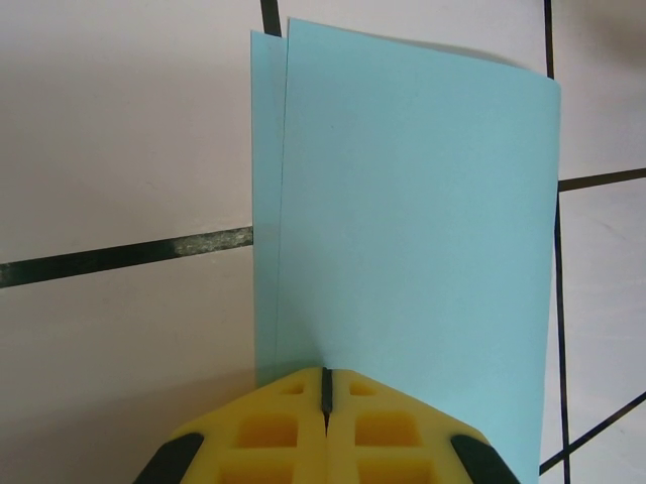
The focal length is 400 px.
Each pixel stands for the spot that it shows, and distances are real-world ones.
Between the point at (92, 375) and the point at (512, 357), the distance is 5 inches.
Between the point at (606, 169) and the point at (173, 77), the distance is 6 inches.
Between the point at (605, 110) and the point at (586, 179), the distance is 1 inch.
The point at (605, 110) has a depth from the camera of 6 inches.
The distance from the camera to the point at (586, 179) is 6 inches.
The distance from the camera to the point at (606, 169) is 6 inches.
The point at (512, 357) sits 5 inches from the camera.
